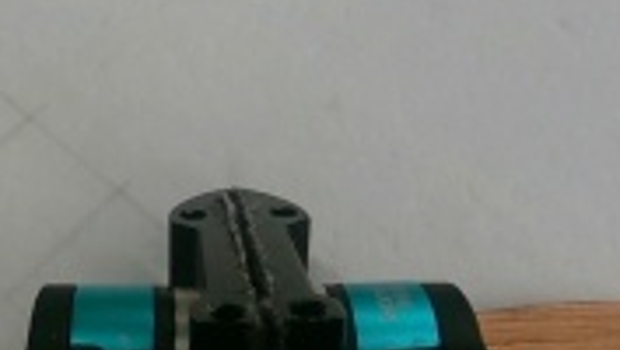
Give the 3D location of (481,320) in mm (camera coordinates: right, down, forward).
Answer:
(23, 20, 111)

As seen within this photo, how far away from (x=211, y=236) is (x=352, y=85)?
0.054 m

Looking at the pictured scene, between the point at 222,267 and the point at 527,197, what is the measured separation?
0.065 metres

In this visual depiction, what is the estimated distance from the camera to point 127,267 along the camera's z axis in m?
0.109

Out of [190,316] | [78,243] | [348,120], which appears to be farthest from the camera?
[348,120]

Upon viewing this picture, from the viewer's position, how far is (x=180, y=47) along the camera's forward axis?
0.428 feet

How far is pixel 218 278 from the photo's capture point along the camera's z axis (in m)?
0.080

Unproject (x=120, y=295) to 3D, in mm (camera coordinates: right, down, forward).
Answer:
(-21, 13, 81)

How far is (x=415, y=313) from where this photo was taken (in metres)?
0.083

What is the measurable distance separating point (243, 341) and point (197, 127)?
5.7 cm

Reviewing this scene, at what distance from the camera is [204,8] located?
0.136 m

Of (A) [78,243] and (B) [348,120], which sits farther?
(B) [348,120]

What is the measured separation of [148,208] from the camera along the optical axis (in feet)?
0.376

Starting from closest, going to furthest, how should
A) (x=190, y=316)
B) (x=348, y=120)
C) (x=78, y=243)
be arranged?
(x=190, y=316)
(x=78, y=243)
(x=348, y=120)

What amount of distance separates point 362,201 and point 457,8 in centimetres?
4.5

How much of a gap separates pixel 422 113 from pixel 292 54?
0.024 meters

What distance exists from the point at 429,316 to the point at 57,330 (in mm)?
39

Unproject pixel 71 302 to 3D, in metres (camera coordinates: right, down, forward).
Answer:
(-0.026, 0.014, 0.080)

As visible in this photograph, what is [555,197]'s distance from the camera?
13.2cm

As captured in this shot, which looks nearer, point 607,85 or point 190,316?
point 190,316

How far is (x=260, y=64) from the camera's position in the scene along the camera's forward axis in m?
0.132

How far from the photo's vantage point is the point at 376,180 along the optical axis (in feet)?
0.414

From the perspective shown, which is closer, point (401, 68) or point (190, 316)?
point (190, 316)
